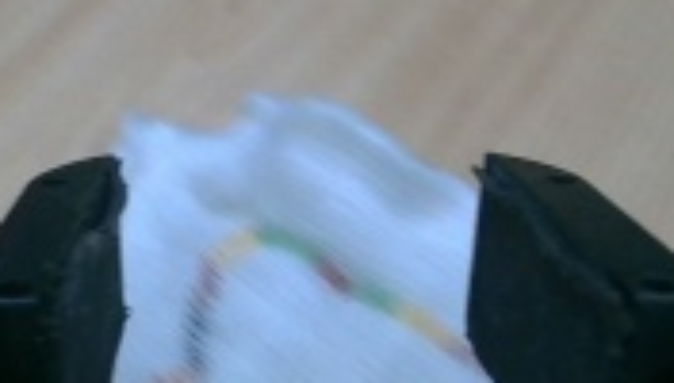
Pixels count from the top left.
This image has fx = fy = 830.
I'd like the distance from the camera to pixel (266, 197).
approx. 19.6 cm
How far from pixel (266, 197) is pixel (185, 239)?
approx. 2.2 cm
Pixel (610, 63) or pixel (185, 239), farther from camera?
pixel (610, 63)
